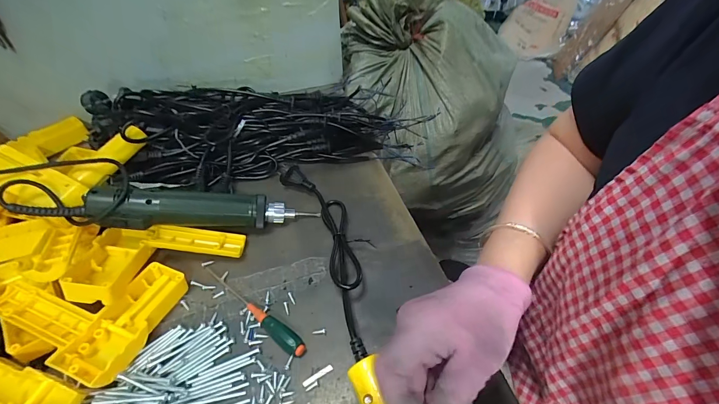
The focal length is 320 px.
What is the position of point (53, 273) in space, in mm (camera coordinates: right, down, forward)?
(-276, 64, 292)

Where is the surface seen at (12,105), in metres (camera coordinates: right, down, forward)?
(-0.560, -0.156, 0.522)

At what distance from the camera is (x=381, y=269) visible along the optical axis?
1.225 feet

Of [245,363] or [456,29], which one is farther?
[456,29]

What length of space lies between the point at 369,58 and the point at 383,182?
1.264ft

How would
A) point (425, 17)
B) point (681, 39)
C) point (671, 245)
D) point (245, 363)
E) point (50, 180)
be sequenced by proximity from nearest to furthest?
point (671, 245) → point (681, 39) → point (245, 363) → point (50, 180) → point (425, 17)

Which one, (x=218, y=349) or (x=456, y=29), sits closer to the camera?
(x=218, y=349)

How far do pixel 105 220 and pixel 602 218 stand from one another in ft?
1.50

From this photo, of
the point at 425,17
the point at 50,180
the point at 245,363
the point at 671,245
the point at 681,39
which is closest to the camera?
the point at 671,245

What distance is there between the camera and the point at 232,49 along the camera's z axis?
573 mm

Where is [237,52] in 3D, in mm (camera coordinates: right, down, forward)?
(-218, -267, 577)

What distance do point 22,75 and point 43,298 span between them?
0.39 meters

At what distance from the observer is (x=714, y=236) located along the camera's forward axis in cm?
15.7

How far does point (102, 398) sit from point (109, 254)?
146 mm

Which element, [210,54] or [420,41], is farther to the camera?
[420,41]

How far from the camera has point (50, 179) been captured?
366mm

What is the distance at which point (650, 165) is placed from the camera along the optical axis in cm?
19.4

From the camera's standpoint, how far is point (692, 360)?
161mm

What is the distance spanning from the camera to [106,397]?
0.28m

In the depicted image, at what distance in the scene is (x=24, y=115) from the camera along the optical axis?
0.54m

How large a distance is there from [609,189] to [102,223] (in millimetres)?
469

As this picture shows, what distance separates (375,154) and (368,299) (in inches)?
9.59

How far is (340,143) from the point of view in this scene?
506 millimetres
